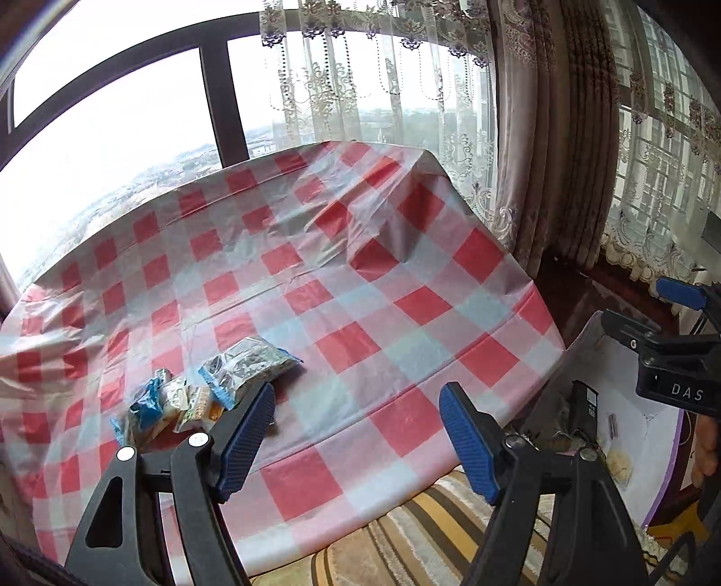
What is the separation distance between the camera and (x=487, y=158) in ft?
3.211

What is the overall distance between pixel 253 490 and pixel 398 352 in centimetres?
20.3

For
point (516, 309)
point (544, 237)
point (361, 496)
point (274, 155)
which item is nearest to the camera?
point (361, 496)

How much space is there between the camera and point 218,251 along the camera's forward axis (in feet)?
1.481

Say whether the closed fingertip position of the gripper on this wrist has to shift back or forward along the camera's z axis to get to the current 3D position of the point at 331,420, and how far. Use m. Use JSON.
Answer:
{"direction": "forward", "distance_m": 0.115}

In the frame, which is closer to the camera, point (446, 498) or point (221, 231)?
point (446, 498)

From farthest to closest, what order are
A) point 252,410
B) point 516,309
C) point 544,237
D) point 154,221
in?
point 544,237 > point 154,221 > point 516,309 > point 252,410

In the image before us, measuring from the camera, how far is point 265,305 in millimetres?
379

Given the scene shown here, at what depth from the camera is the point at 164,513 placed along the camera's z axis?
167mm

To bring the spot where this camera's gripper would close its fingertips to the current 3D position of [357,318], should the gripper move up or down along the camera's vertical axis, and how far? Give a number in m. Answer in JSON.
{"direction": "up", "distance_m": 0.026}

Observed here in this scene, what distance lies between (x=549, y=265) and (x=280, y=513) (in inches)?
71.20

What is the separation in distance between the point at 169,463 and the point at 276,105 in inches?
30.81

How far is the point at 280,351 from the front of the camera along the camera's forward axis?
0.950 ft

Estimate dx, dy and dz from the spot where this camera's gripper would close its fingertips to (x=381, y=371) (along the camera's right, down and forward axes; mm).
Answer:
(26, 26, 150)

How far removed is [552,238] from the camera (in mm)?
1296

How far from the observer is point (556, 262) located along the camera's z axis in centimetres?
137.2

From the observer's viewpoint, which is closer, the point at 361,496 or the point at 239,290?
the point at 361,496

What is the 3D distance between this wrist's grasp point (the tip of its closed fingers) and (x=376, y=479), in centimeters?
12.4

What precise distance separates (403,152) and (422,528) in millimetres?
462

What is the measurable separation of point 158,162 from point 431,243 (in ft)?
2.386

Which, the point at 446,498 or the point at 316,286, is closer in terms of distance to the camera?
the point at 446,498

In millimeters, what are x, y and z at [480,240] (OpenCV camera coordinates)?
(166, -95, 337)

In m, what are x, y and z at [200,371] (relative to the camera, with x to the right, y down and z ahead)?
(-0.172, 0.066, 0.270)

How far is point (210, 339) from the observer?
0.341 metres

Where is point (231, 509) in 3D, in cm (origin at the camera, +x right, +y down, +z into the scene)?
(-10.8, 17.3, 18.1)

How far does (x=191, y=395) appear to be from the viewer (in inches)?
9.72

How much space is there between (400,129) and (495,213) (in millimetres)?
606
